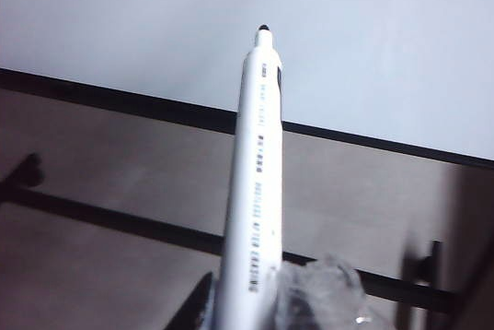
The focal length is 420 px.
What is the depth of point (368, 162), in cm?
115.6
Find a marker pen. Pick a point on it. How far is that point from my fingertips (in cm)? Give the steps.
Where the fingertips would meet: pixel (251, 280), depth ≈ 9.6 cm
Marker pen: pixel (253, 174), depth ≈ 11.1 cm
Ahead = object depth - fingertip depth = 11.1 - 9.6 = 1.5 cm
Right of the fingertips ≈ -0.1 cm
Down from the fingertips ≈ -2.2 cm
Straight-line distance = sqrt(ahead^2 + right^2 + down^2) = sqrt(1.5^2 + (-0.1)^2 + (-2.2)^2) = 2.7 cm
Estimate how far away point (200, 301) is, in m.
0.09
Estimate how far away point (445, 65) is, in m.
0.42
